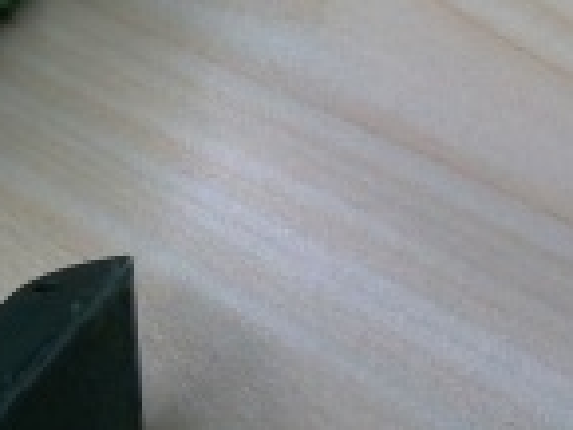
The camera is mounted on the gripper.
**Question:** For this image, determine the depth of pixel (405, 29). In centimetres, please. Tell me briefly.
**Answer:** Measured from the camera, pixel (405, 29) is 13.5 cm away.

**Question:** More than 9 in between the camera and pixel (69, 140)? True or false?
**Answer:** False.

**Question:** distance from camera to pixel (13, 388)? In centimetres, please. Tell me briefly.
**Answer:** The z-distance from the camera to pixel (13, 388) is 6.6 cm.

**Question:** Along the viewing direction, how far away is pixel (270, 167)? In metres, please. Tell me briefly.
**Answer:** In camera coordinates, pixel (270, 167) has a depth of 0.123 m.

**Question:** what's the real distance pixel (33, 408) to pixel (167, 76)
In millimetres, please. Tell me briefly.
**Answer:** The segment joining pixel (33, 408) and pixel (167, 76) has a length of 75 mm.

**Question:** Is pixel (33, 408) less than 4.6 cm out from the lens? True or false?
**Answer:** False.

